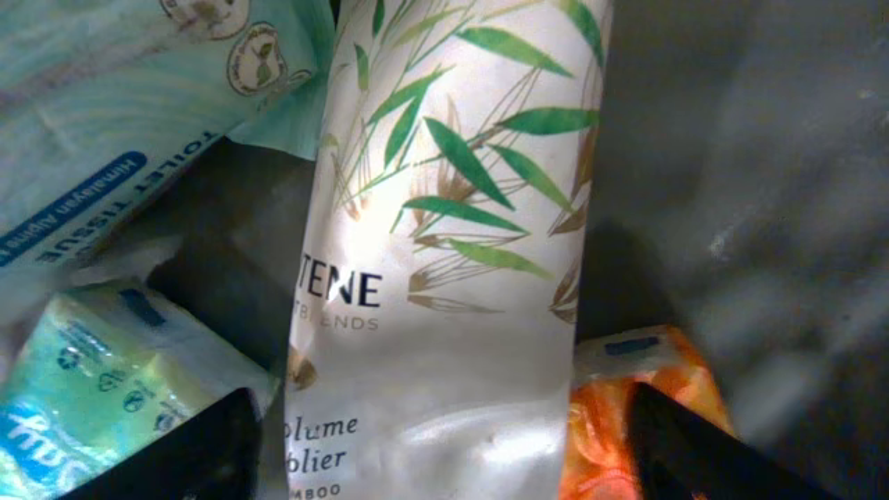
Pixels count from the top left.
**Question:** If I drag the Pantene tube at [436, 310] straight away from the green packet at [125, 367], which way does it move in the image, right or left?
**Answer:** Right.

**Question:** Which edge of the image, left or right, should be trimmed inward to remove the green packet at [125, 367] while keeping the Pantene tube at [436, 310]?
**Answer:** Left.

